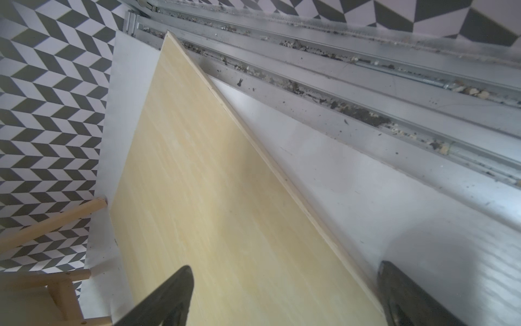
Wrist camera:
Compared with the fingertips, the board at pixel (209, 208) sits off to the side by 5.4 cm to the left.
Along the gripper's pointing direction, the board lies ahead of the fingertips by 6.7 cm.
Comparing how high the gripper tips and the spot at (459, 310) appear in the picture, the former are higher.
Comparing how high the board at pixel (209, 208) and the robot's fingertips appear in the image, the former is higher.
